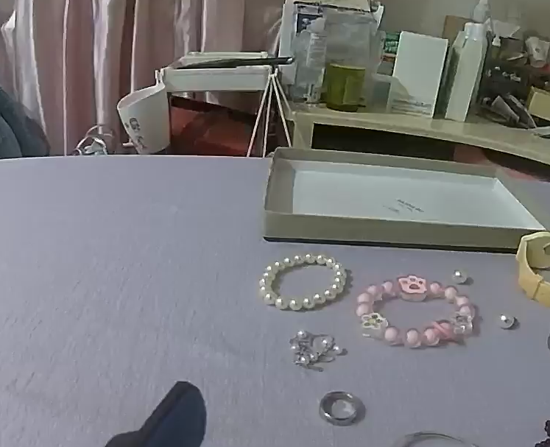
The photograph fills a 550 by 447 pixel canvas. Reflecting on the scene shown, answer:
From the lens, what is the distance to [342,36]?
2.947 feet

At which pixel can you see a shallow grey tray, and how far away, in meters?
(398, 196), 0.499 meters

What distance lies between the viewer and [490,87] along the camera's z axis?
1.08m

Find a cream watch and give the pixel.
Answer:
(549, 272)

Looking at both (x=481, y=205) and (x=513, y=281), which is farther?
(x=481, y=205)

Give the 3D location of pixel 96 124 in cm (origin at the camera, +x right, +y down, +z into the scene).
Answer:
(-50.9, -27.3, 117.4)

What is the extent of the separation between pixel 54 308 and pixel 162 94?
0.55 metres

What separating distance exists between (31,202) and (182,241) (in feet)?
0.73

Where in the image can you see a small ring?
[341,408]

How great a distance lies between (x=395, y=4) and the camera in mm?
1141

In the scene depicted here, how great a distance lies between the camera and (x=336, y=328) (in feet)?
0.97

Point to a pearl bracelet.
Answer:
(302, 283)

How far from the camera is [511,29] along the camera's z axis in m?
1.05

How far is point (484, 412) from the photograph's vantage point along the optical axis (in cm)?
22.4

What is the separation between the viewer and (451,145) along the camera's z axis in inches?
38.72

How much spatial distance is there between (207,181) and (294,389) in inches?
12.67

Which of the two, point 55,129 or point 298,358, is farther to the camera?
point 55,129

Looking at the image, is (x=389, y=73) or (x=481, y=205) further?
(x=389, y=73)

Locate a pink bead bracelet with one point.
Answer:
(417, 312)

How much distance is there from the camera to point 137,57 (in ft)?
3.60

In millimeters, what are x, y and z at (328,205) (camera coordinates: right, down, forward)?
(56, -19, 472)

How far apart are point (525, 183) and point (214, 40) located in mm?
852

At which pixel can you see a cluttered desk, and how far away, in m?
(472, 127), 0.942 m
